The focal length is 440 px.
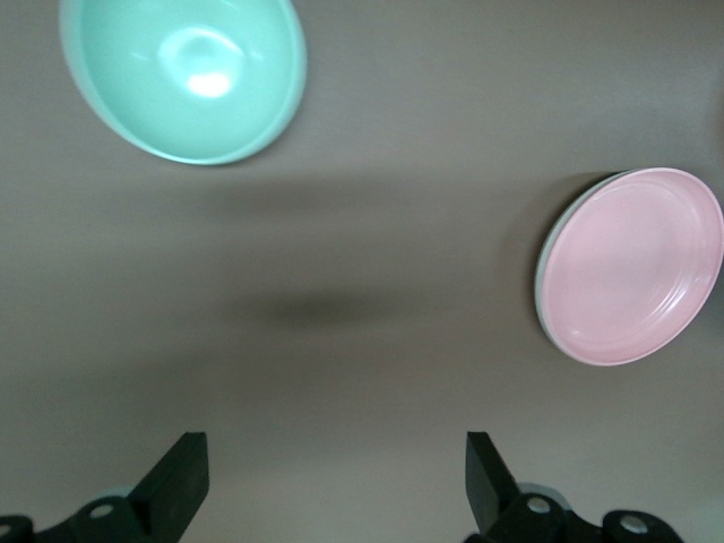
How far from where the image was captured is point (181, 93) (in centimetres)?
31.6

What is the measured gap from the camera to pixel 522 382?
464mm

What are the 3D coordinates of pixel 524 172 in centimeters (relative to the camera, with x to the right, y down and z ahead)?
(14.4, -9.4, 39.5)

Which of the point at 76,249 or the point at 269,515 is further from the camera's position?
the point at 269,515

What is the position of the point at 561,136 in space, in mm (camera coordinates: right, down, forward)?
(176, -126, 392)

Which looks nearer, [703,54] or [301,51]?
[301,51]

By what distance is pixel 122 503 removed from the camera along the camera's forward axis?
4.22 inches

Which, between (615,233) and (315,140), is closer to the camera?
(315,140)

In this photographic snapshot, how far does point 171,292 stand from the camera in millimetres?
364

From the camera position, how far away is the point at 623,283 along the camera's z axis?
17.49 inches

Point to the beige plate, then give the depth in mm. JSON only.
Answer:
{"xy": [543, 296], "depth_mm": 414}

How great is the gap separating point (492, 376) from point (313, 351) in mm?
189

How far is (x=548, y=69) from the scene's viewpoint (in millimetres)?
372

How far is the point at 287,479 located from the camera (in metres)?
0.440

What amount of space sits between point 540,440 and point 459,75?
0.394 m

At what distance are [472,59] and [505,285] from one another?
0.205 m

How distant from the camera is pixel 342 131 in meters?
0.354

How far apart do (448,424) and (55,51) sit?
46.3cm
